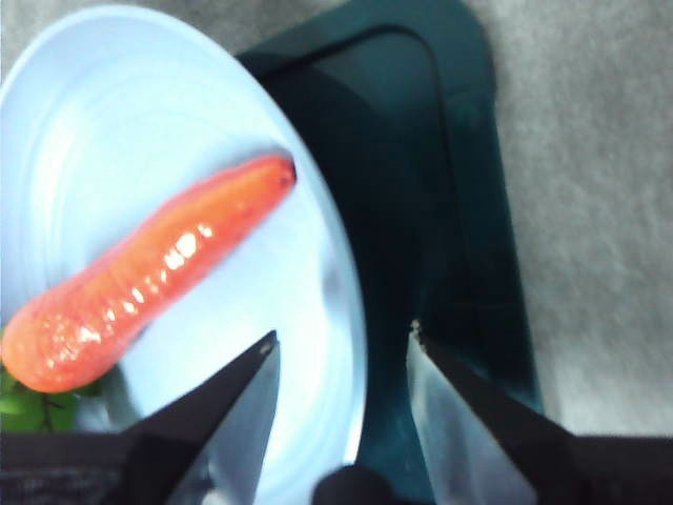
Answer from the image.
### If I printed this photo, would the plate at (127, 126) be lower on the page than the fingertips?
no

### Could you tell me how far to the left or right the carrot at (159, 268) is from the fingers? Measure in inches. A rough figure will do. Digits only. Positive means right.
-2

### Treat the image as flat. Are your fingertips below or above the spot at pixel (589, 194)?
below

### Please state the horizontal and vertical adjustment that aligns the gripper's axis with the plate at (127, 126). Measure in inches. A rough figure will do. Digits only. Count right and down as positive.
[-3, -2]

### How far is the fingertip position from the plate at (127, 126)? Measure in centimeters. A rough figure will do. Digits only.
12

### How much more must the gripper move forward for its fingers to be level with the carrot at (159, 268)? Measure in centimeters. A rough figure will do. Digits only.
3

